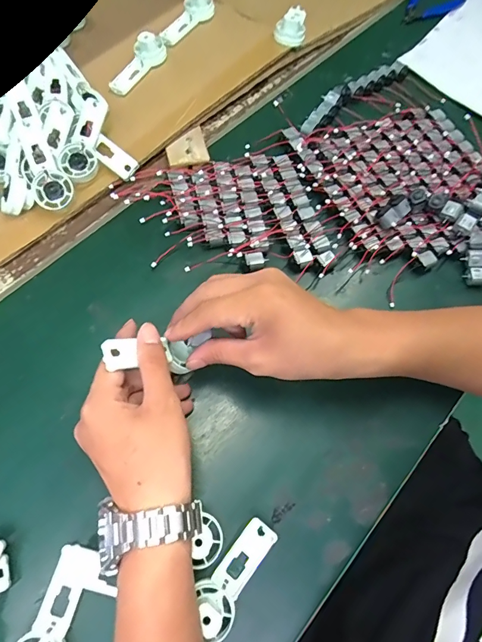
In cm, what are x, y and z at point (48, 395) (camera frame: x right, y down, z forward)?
(-17.8, 6.9, 36.6)

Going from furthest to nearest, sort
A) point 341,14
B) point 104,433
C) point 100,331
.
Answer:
point 341,14 > point 100,331 > point 104,433

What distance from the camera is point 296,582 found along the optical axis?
1.062ft

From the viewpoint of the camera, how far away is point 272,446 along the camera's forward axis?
1.177 feet

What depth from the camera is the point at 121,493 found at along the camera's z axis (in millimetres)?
270

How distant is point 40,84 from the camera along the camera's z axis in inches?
17.90

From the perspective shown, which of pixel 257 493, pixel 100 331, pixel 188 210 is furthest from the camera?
pixel 188 210

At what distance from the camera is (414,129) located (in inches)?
19.50

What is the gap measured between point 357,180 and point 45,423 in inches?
16.35

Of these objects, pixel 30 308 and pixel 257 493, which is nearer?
pixel 257 493

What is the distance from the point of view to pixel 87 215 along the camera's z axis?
1.441 ft

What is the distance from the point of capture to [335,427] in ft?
1.20

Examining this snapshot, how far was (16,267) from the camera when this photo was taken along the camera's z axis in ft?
1.34

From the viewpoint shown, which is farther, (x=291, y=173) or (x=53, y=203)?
(x=291, y=173)

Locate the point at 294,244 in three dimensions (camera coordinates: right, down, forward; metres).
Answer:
(0.057, -0.082, 0.424)

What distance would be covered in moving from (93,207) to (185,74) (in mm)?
215

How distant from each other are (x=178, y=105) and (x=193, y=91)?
28 millimetres

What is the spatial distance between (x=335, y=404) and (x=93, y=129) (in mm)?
382

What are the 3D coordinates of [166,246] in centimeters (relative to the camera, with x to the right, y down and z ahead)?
(-7.9, -7.9, 41.8)

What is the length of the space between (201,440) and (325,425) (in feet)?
0.38

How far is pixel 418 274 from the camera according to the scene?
0.44 meters

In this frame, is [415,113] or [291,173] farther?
[415,113]

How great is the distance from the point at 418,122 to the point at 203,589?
0.56 m
